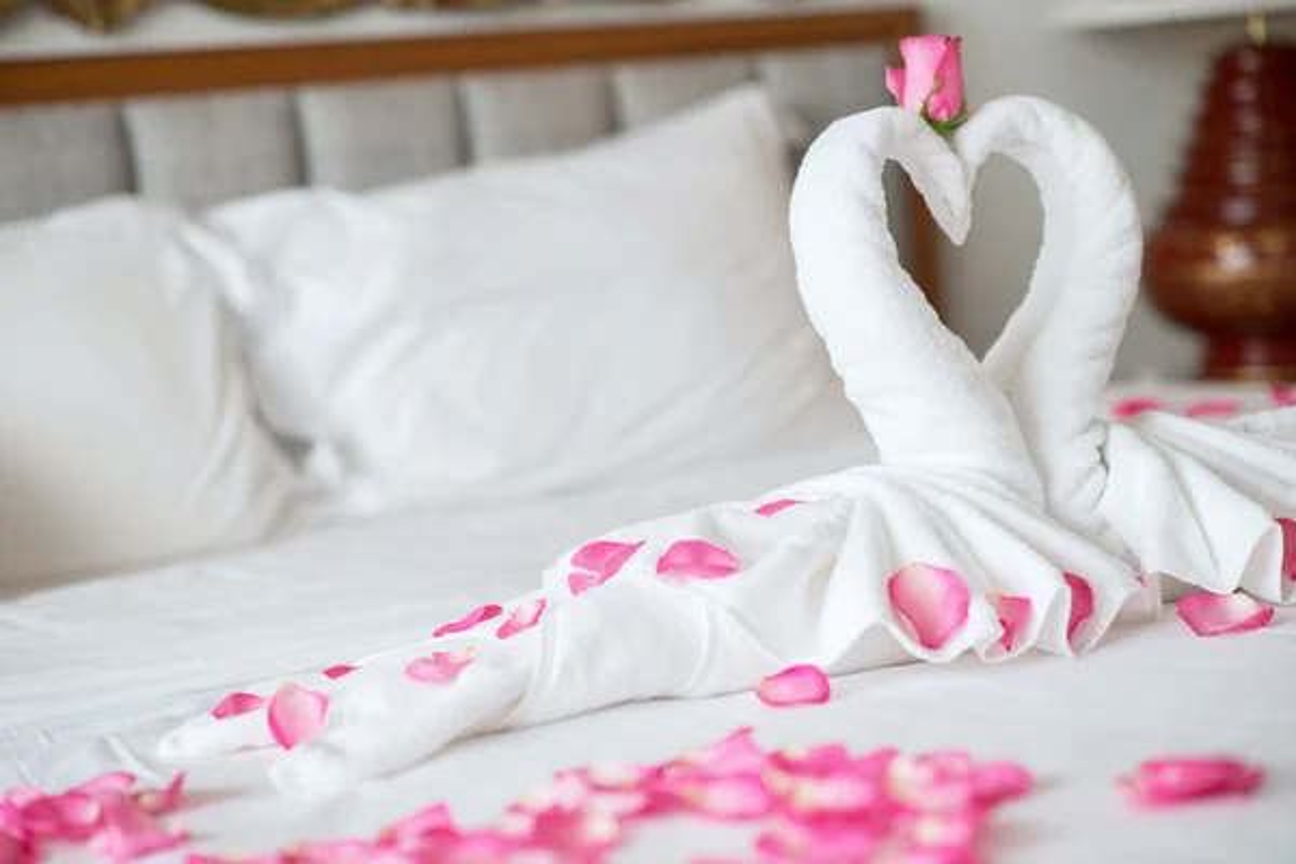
Can you tell if the swan neck made of towel at 1063,292 is more than 1 metre away from the camera?
Answer: yes
Calculate the distance from the swan neck made of towel at 1063,292 to the pillow at 541,314. In metres, please. A rough figure will do.
Answer: roughly 0.7 metres
Give me the depth of the pillow at 541,314. In metres, please. A rough figure will do.
Answer: roughly 2.5 metres
The pink rose at 932,78 from the spot at 718,610, distance? In metres, please. A rough figure will do.
Answer: roughly 0.4 metres
How far is it from the spot at 942,417 over to the folded white towel at 767,558? In metres, please. A rough figure will do.
Answer: roughly 0.2 metres
